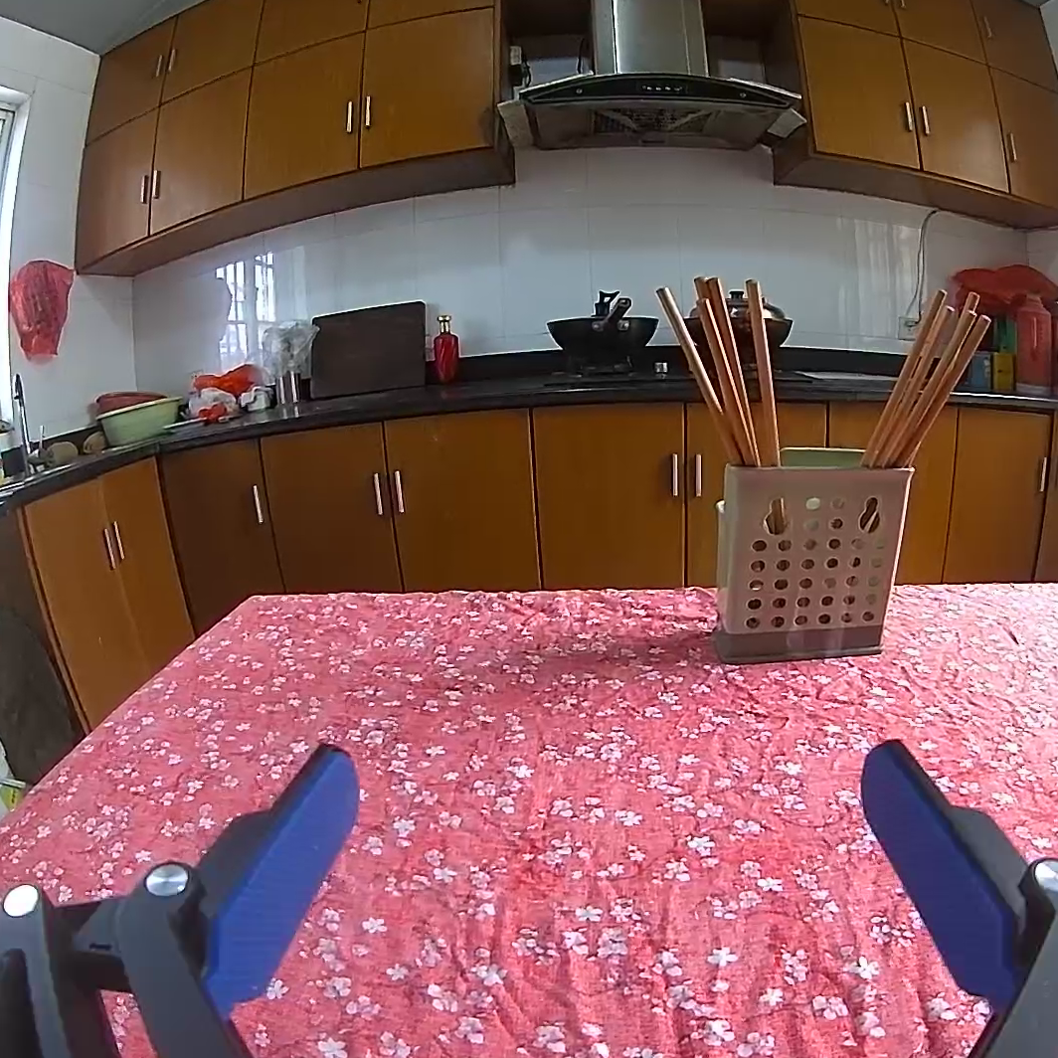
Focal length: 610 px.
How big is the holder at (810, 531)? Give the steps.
Real span ≈ 15.3 cm
Edge pixels: (810, 657), (817, 449)
Apparent span = sqrt((817 - 810)^2 + (657 - 449)^2) = 208 px
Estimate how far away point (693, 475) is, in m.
1.508
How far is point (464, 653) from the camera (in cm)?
45.0
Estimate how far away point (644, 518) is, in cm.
154.3
